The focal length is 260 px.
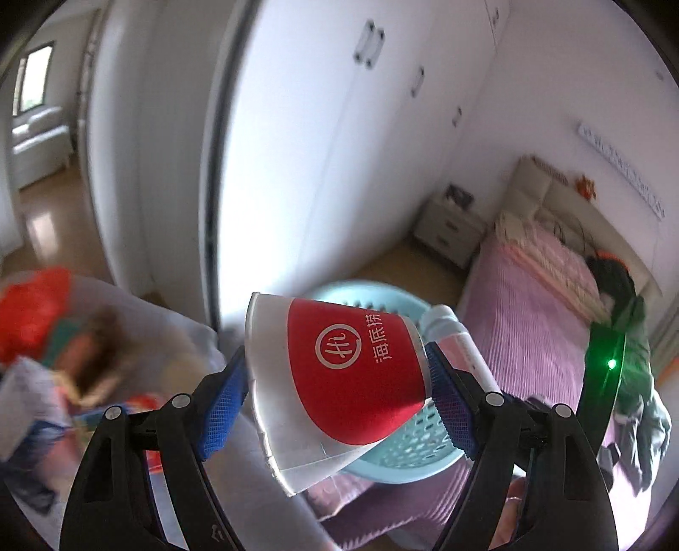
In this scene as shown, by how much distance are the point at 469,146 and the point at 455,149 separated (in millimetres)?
118

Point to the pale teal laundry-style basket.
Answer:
(407, 449)

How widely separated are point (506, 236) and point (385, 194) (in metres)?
0.77

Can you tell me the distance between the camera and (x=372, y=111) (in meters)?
0.65

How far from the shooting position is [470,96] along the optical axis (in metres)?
1.26

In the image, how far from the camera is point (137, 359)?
16.1cm

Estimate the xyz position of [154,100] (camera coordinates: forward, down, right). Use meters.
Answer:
(0.434, -0.477, -0.487)

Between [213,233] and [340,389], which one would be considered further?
[213,233]

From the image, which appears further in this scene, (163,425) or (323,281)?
(323,281)

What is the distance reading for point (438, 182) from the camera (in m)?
1.85

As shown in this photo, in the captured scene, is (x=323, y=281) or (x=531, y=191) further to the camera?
(x=531, y=191)

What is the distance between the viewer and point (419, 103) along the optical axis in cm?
83.1

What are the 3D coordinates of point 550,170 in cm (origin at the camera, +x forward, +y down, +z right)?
(126.5, -77.2, 149.2)

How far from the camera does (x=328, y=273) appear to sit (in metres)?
1.16

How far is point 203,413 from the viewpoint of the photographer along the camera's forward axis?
0.213 ft

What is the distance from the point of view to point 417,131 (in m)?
0.98

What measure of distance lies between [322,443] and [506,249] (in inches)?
56.93

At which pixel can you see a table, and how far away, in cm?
(178, 339), 20.0 cm

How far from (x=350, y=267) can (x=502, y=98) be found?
5.685 feet

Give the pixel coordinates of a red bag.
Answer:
[33,313]
